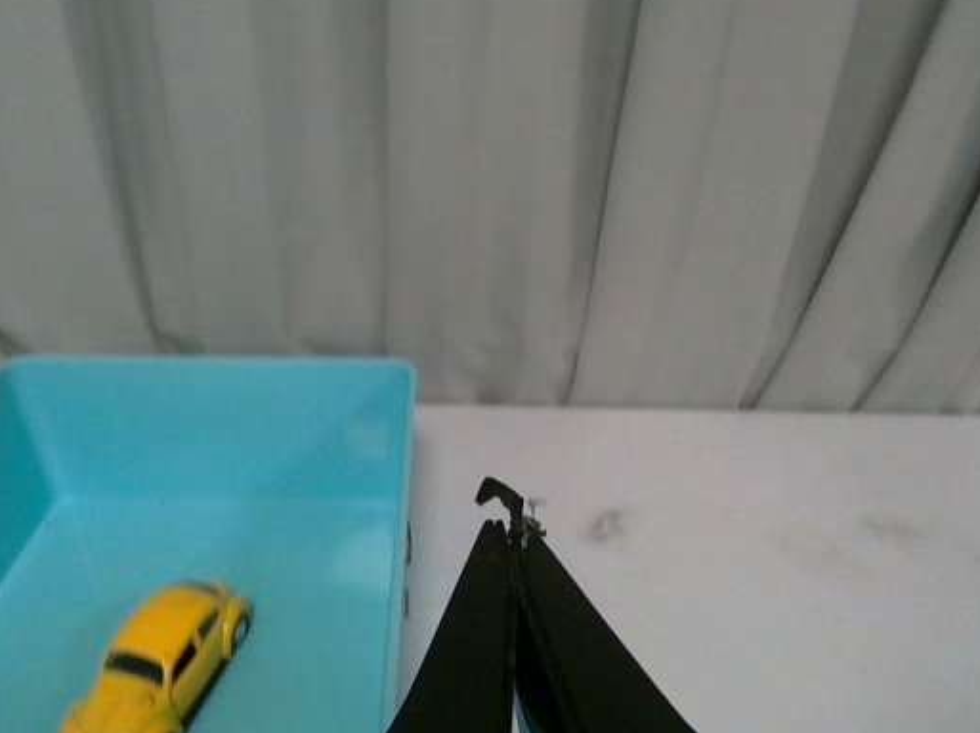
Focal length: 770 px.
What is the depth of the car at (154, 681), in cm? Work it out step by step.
Actual size: about 4.8 cm
Endpoints: (106, 652), (198, 707)
Size in the image = sqrt((198 - 106)^2 + (707 - 652)^2) = 107 px
Depth = focal length * actual size / size in the image = 770 * 4.8 / 107 = 34.5 cm
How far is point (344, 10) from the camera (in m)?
0.41
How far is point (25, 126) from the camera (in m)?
0.45
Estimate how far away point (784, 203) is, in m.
0.46
